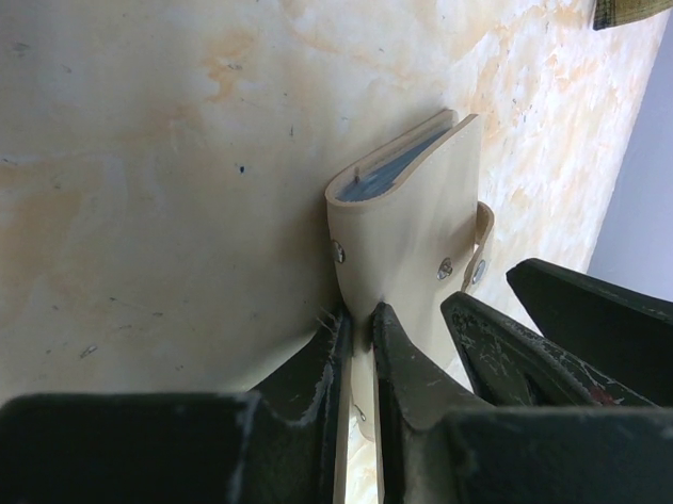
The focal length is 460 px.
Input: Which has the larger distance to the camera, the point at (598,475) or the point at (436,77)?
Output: the point at (436,77)
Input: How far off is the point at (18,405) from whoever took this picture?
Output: 3.4cm
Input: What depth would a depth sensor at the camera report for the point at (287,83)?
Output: 10.7cm
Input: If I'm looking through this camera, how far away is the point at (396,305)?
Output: 15.0cm
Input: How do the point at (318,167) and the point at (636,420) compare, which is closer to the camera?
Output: the point at (636,420)
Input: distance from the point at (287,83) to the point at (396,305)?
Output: 7.7cm
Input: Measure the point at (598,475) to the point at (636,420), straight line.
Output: 0.5cm
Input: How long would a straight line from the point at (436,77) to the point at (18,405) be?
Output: 15.0cm
